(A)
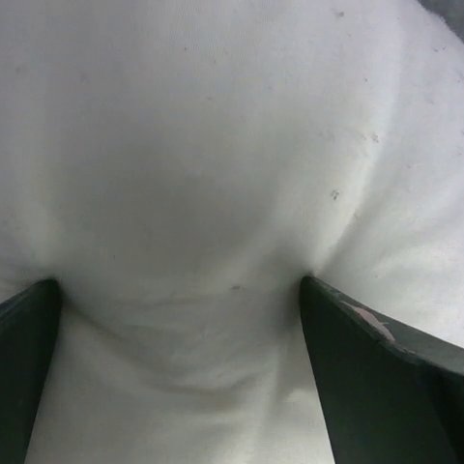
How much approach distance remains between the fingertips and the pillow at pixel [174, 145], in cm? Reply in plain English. Measured along the approach axis, the fingertips are short of the pillow at pixel [174, 145] by 2.5 cm.
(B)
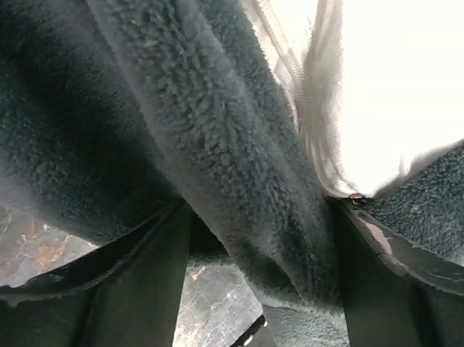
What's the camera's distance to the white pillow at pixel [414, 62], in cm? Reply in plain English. The estimated depth of the white pillow at pixel [414, 62] from the camera is 13.8 cm.
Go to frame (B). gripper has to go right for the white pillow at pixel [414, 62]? Yes.
